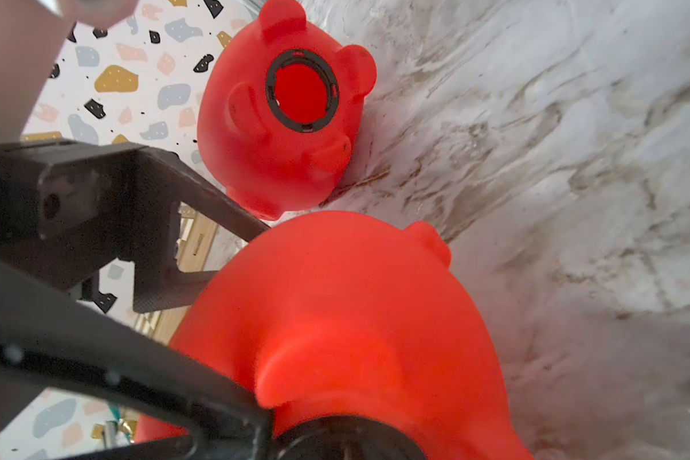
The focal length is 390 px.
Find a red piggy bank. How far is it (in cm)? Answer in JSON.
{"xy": [290, 82], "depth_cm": 22.7}
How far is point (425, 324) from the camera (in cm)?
9.3
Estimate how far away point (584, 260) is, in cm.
13.1
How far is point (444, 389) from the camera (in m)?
0.089
